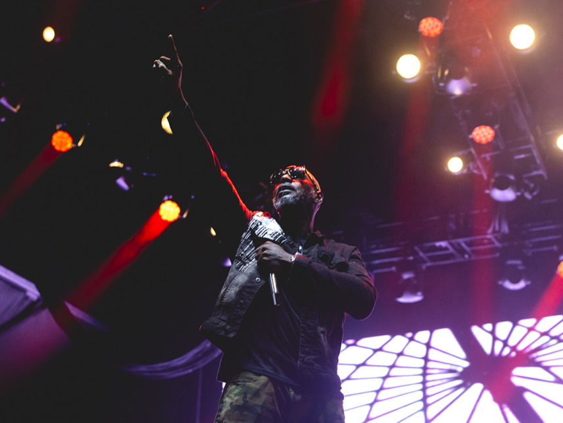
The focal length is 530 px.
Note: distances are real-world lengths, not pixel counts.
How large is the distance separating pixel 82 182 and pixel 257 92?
2.00 metres

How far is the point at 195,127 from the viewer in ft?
6.03

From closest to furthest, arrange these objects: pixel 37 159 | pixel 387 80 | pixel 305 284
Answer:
pixel 305 284 < pixel 37 159 < pixel 387 80

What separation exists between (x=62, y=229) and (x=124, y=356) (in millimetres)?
1519

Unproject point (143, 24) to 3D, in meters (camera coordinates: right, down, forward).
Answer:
(-1.16, -1.58, 4.45)

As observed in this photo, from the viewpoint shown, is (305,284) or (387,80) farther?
(387,80)

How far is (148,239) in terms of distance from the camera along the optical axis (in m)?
5.95

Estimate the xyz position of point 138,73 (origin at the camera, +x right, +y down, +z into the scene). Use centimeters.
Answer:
(-130, -125, 479)

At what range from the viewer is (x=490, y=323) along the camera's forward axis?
19.0ft

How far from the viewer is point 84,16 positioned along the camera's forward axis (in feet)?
13.8

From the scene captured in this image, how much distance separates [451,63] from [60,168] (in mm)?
3668

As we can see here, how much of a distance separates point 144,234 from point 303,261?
15.1 feet

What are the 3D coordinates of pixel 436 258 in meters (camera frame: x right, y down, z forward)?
(1.85, 0.56, 6.29)

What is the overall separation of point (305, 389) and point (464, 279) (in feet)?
16.6

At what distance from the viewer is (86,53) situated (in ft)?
14.4

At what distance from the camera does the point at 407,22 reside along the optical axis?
16.8 ft

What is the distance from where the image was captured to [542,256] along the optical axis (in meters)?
5.96

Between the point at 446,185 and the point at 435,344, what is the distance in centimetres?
190

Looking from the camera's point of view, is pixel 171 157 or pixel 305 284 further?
pixel 171 157

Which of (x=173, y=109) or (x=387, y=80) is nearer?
(x=173, y=109)

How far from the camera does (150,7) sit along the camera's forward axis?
14.3 feet

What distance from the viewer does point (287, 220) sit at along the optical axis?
206 cm

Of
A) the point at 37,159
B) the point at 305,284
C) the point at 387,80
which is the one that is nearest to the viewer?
the point at 305,284
